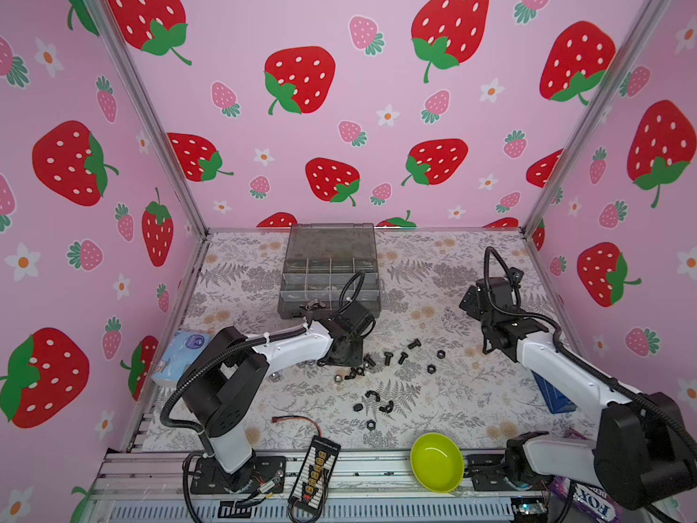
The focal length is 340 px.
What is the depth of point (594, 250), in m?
0.94
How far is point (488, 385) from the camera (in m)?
0.88
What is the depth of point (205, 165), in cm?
106.1
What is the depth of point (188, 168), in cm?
107.3
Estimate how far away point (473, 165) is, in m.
1.08
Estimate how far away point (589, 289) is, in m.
0.96
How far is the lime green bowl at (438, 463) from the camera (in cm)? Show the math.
Opposite edges: (410, 463), (465, 463)
Real size ≈ 11.7 cm
Apparent size = 465 - 410 = 55 px
Depth = focal length · real size / apparent size = 340 · 11.7 / 55 = 72.3 cm
